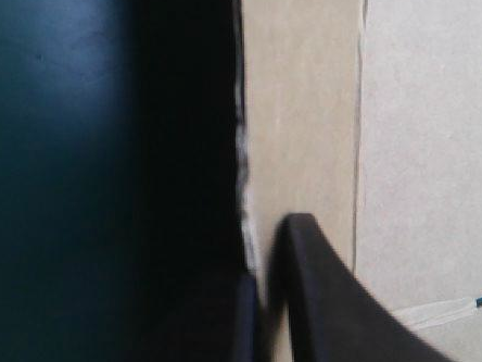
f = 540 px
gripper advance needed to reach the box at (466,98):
8.8 cm
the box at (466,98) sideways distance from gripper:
Right 7.3 cm
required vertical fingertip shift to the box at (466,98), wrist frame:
Up 0.7 cm
